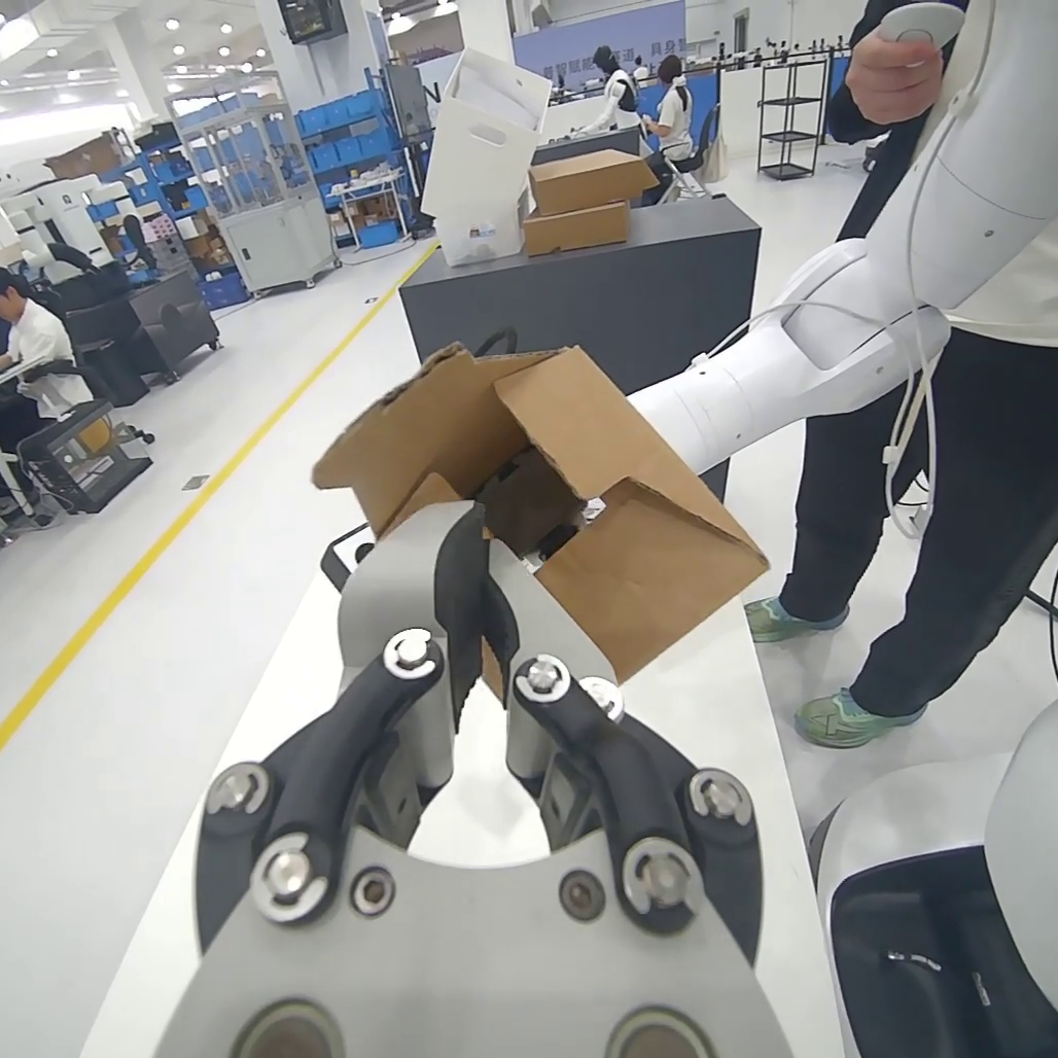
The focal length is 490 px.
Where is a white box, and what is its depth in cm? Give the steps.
Position in the image: (496, 103)
Edge pixels: (470, 207), (504, 62)
Apparent span = sqrt((504 - 470)^2 + (207 - 62)^2) = 149 px
True span ≈ 31.4 cm
Depth = focal length * true span / apparent span = 490 * 31.4 / 149 = 103.3 cm
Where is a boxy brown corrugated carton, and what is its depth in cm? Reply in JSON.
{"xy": [665, 556], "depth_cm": 13.7}
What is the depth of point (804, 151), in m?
4.91
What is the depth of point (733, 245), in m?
0.91
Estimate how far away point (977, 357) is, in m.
0.53
